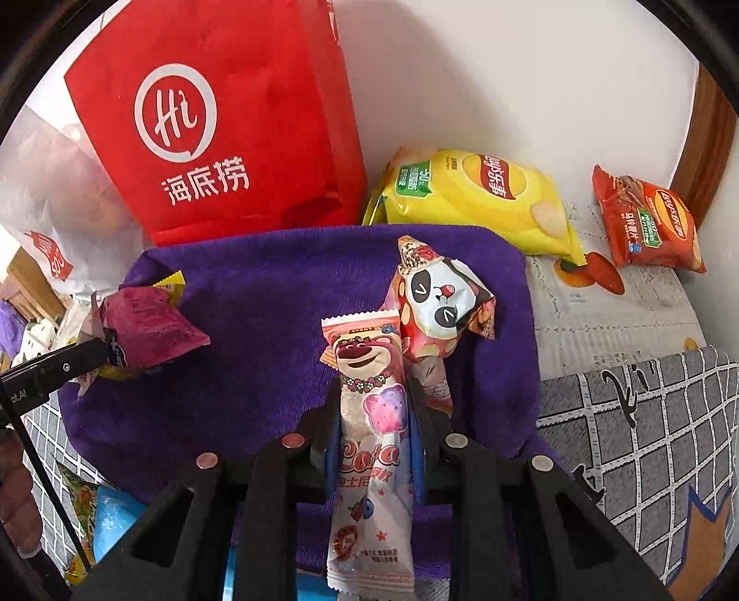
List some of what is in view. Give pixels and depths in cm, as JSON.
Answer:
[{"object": "patterned tablecloth", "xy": [600, 315], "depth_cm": 17.6}, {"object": "panda-print packet", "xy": [438, 305], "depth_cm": 12.5}]

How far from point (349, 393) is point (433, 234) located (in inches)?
5.22

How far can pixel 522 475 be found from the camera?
2.52 inches

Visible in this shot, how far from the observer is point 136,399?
0.539ft

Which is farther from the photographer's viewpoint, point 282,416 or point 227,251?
point 227,251

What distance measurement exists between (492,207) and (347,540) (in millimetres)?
224

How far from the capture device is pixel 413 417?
0.091 metres

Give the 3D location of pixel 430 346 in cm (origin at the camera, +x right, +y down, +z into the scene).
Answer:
(2.5, 1.4, 12.7)

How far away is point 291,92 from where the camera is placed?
121mm

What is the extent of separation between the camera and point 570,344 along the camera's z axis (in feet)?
0.540

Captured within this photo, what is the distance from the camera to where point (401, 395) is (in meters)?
0.101

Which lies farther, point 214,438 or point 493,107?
point 493,107

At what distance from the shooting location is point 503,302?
15.7cm

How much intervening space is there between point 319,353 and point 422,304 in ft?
0.269

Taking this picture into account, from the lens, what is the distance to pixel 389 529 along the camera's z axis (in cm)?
6.7

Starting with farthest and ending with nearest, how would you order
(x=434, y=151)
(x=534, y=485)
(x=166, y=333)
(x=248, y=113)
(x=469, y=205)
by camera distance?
1. (x=434, y=151)
2. (x=469, y=205)
3. (x=166, y=333)
4. (x=248, y=113)
5. (x=534, y=485)

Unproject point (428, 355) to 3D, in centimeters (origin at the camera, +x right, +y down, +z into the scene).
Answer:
(2.5, 1.9, 12.9)

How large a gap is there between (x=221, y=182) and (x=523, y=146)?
29.7cm
